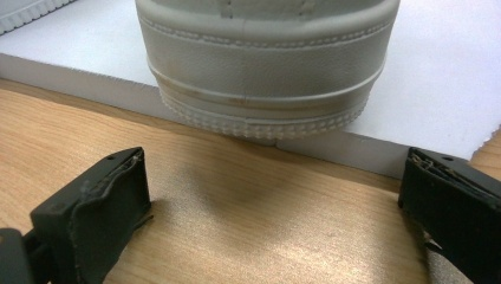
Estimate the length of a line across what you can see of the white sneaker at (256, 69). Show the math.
Actual span: about 6.8 cm
Edge pixels: (151, 69), (381, 69)
Apparent span = 381 - 151 = 230 px
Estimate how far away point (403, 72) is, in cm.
12.1
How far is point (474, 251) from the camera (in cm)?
6.2
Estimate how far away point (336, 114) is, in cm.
7.6
